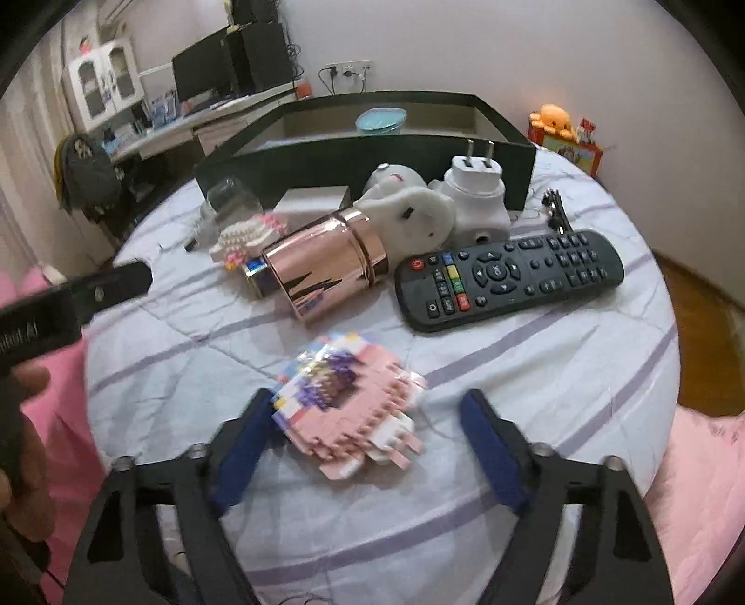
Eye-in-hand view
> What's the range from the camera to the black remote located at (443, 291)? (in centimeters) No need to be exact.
14 cm
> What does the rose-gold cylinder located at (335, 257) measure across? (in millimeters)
51 mm
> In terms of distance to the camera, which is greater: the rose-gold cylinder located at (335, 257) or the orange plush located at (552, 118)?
The orange plush
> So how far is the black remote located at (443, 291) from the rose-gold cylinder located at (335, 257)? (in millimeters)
55 mm
